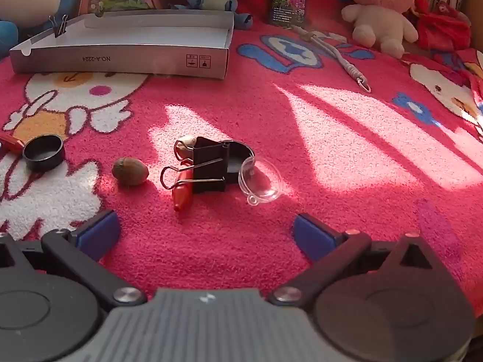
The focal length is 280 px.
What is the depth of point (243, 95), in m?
0.268
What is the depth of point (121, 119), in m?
0.225
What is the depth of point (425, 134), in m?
0.230
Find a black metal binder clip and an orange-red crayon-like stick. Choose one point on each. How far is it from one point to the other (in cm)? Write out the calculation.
Black metal binder clip: pixel (210, 155), depth: about 16.0 cm
Orange-red crayon-like stick: pixel (182, 195), depth: about 15.5 cm
Difference in the image plane: about 2.8 cm
Depth difference = 16.0 - 15.5 = 0.5 cm
Straight-line distance = sqrt(difference in the image plane^2 + depth difference^2) = sqrt(2.8^2 + 0.5^2) = 2.8 cm
